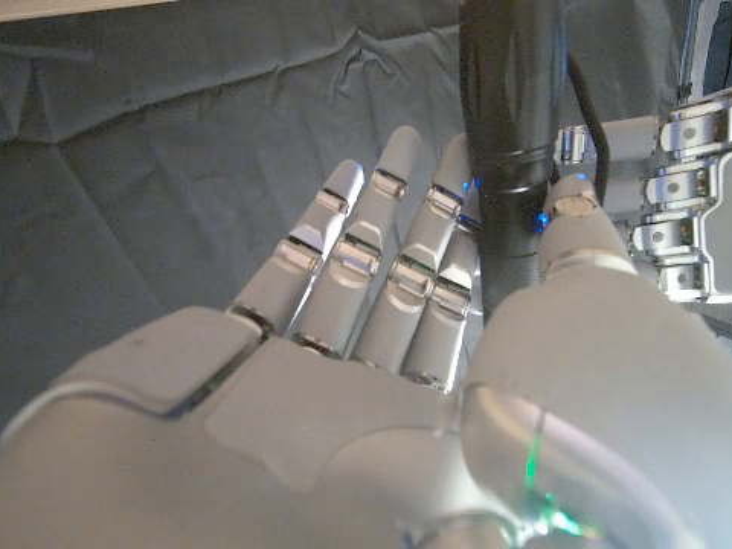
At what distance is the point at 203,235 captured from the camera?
515 mm

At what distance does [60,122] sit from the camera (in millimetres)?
431

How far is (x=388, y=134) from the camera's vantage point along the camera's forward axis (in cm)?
55.5

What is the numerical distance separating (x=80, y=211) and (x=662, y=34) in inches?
42.55

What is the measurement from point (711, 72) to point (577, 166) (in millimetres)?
1823

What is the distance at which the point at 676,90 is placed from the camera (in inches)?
29.12

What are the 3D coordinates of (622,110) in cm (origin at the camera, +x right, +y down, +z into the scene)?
(56.3, -33.1, 70.6)

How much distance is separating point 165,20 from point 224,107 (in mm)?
97

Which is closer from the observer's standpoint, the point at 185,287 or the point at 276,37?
the point at 276,37

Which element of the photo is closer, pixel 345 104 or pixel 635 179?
pixel 635 179

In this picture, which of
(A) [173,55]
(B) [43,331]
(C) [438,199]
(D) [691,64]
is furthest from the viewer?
(D) [691,64]

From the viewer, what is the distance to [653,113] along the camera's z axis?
0.738m

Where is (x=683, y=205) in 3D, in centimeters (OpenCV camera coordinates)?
(15.2, -3.1, 15.0)

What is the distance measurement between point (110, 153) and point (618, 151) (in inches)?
21.01

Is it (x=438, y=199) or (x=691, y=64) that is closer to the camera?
(x=438, y=199)

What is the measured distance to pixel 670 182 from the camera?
0.152 metres

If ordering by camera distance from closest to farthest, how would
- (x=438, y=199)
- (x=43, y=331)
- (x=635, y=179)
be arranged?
(x=438, y=199) → (x=635, y=179) → (x=43, y=331)

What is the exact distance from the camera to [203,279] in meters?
0.534

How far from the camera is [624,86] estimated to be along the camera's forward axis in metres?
0.687

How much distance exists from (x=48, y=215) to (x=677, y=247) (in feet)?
2.033

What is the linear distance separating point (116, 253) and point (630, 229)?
1.874 ft

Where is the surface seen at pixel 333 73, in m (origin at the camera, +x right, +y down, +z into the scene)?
(-0.044, -0.266, 0.502)

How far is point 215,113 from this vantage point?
473mm
